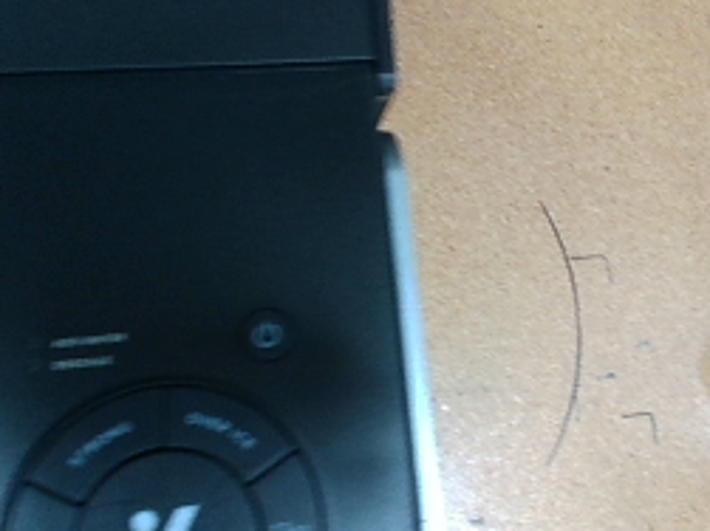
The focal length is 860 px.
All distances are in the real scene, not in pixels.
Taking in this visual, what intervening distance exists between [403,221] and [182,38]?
6.9 centimetres

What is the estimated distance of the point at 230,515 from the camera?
187mm

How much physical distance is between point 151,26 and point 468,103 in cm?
36.0

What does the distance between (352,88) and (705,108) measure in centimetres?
42.8

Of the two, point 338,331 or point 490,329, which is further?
point 490,329

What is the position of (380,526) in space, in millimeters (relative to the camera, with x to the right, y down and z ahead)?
(6, 58, 192)

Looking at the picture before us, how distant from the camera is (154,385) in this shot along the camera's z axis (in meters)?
0.191

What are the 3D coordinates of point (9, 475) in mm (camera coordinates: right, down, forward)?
(-73, 44, 184)

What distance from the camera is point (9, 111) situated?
199 millimetres

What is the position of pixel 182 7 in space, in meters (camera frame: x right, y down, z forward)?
(-0.042, -0.062, 0.209)

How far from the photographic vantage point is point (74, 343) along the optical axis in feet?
0.625

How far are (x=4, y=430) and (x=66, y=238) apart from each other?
1.71 inches

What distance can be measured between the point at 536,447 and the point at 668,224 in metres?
0.165

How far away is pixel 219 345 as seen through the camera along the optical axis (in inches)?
7.65

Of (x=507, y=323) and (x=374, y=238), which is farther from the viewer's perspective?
(x=507, y=323)

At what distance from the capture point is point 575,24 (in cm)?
56.4

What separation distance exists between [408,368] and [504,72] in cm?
39.0

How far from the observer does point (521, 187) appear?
0.539 m

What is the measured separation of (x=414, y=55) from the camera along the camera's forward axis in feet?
1.790

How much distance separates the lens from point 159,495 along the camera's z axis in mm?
186
